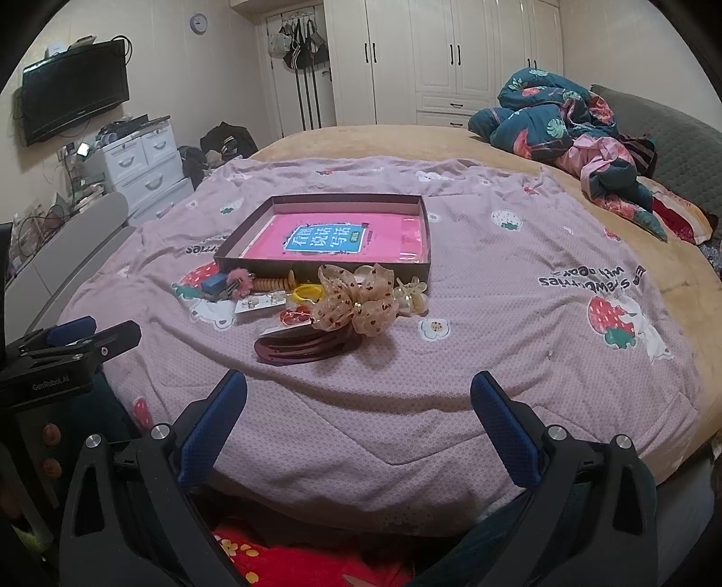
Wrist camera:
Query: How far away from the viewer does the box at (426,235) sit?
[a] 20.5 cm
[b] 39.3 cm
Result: b
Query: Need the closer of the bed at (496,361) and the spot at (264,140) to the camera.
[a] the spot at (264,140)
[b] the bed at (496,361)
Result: b
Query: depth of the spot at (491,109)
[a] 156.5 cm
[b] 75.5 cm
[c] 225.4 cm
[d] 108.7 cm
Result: d
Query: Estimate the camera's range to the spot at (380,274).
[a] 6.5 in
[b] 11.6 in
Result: b
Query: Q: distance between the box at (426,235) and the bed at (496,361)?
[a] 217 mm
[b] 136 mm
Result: a
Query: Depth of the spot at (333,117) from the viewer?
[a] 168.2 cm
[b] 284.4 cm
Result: b
